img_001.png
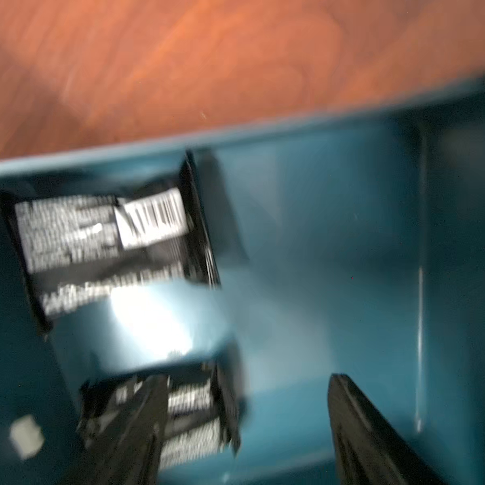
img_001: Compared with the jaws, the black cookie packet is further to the left in the image.
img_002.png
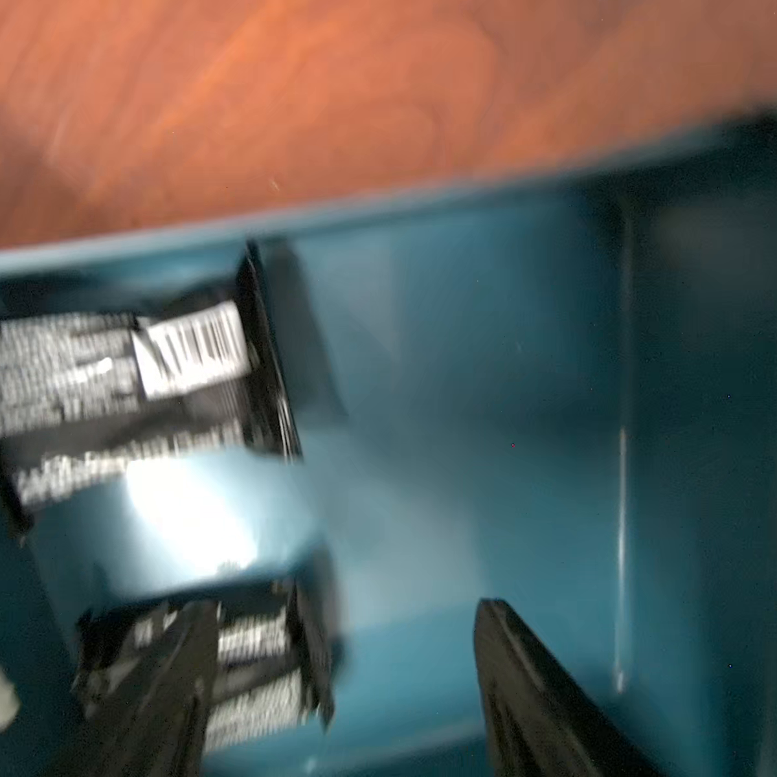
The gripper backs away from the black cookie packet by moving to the right.
